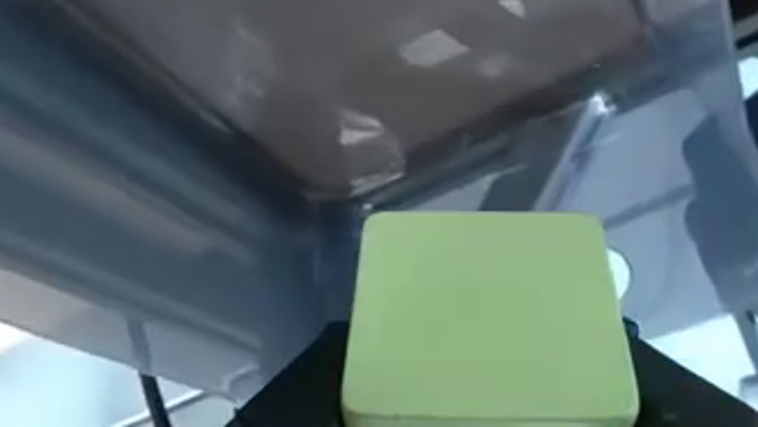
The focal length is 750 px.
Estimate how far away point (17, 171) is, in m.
0.151
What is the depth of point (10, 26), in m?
0.152
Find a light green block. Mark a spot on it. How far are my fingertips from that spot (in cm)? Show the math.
Where the fingertips would meet: at (459, 358), depth ≈ 11.0 cm
Light green block: at (488, 370), depth ≈ 7.8 cm
Ahead = object depth - fingertip depth = 7.8 - 11.0 = -3.2 cm
Right of the fingertips ≈ 0.0 cm
Down from the fingertips ≈ -0.4 cm
Total distance = √(ahead² + right² + down²) = √((-3.2)² + 0.0² + (-0.4)²) = 3.2 cm
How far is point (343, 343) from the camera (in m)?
0.095
